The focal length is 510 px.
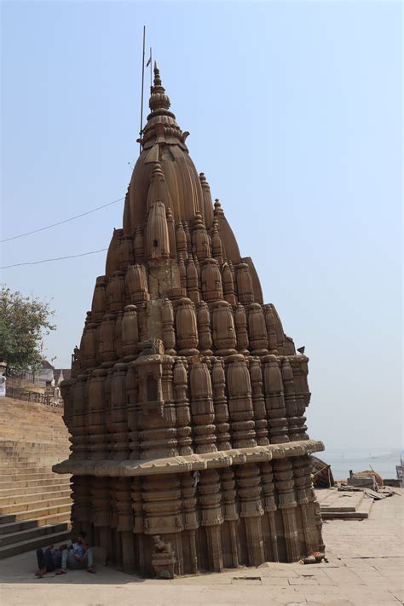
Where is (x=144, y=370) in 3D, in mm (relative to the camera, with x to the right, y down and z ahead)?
(-1083, 1268, 9656)

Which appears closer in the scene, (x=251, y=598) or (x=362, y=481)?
(x=251, y=598)

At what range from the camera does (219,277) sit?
11.5 meters

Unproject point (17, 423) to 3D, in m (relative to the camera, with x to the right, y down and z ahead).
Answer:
(-7.81, 5.09, 21.70)

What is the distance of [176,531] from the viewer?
29.8ft

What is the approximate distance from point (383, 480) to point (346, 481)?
4742 mm

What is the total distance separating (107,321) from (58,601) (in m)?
5.93

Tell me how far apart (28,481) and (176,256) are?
8.26 meters

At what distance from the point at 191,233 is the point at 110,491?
237 inches

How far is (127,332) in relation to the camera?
10.5 metres

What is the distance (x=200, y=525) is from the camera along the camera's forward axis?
9422mm

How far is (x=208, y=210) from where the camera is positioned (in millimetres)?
13125

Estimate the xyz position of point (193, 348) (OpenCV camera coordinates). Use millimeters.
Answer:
(-166, 924, 10484)

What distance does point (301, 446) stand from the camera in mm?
10719

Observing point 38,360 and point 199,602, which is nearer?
point 199,602

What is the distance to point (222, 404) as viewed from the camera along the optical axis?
10.2 meters

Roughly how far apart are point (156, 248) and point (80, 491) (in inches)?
219

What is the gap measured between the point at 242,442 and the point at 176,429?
1429mm

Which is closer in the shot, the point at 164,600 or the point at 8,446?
the point at 164,600

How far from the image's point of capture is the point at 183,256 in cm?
1169

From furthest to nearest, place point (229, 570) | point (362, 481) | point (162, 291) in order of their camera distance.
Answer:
1. point (362, 481)
2. point (162, 291)
3. point (229, 570)

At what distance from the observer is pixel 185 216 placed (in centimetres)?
1255

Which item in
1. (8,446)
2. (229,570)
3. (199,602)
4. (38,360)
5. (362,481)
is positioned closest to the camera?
(199,602)
